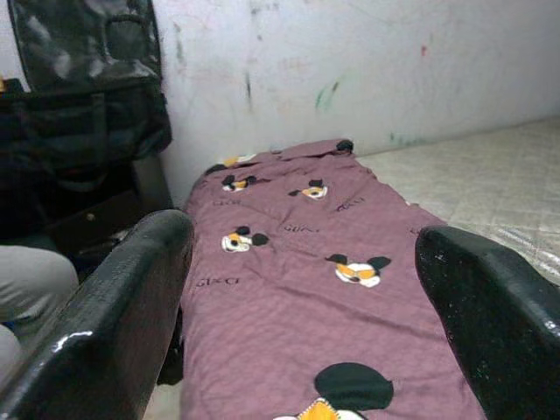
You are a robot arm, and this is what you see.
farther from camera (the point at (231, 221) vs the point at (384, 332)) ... The point at (231, 221).
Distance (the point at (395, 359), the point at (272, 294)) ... 26.6cm.
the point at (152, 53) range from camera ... 121.0cm.
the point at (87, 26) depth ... 115.3cm.
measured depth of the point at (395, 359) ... 52.2cm.
